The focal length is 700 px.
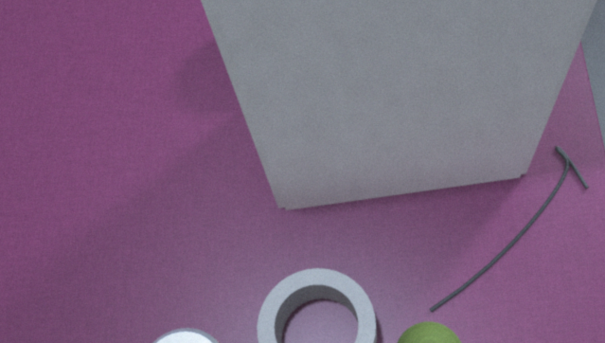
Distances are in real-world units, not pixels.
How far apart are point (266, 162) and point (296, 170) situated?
3.1 cm

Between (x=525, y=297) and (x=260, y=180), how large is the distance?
0.971ft

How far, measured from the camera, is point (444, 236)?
0.698 meters

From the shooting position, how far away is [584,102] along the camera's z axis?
0.745 metres

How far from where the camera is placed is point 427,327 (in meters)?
0.607

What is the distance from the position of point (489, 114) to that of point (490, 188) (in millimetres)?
146

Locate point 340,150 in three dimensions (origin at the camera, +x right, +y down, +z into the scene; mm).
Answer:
(34, -19, 622)

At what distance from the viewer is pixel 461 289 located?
0.669 m

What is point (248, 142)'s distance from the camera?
771 mm

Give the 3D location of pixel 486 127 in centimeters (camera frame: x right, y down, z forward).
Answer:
(16.3, -3.9, 61.1)

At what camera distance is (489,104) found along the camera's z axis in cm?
57.6

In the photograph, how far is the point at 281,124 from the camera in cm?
57.2

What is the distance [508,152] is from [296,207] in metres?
0.222

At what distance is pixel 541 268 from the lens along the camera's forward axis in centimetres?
67.2

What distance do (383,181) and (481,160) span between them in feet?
0.320

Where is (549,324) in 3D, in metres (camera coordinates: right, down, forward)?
(0.234, 0.145, 0.648)

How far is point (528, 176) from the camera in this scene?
716 millimetres
